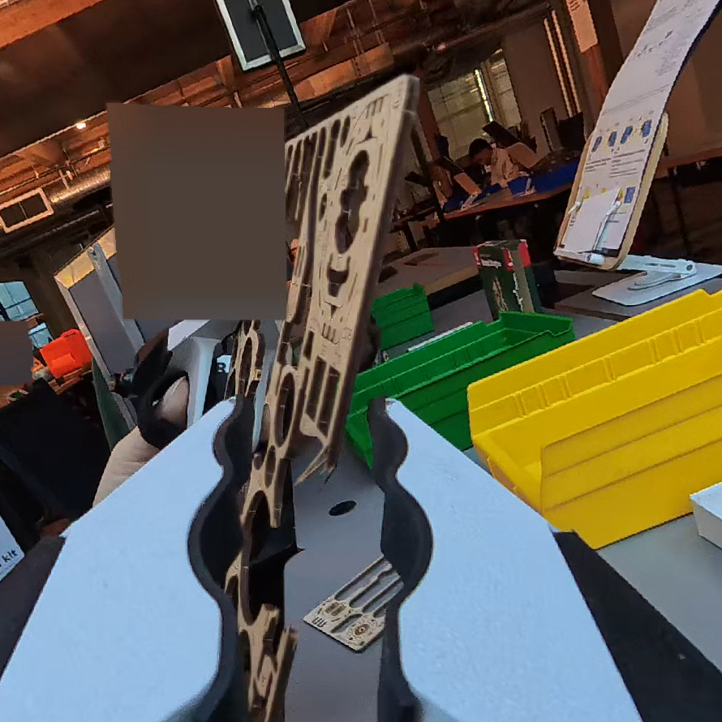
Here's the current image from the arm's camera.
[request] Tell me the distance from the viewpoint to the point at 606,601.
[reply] about 81 millimetres
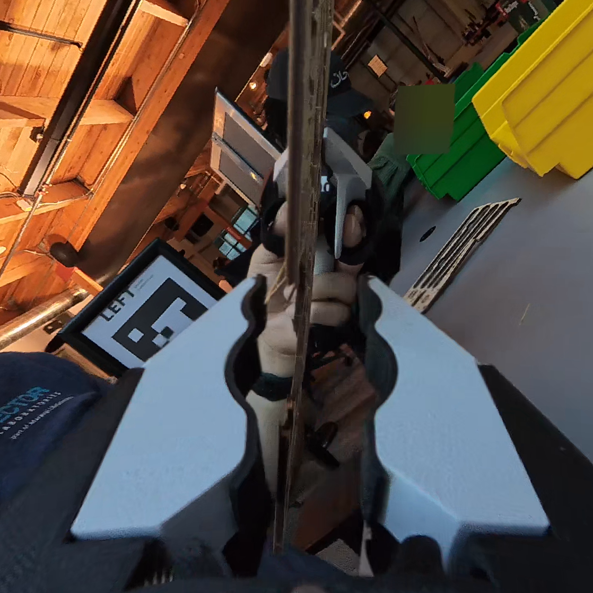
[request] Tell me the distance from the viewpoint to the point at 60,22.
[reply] about 3786 millimetres
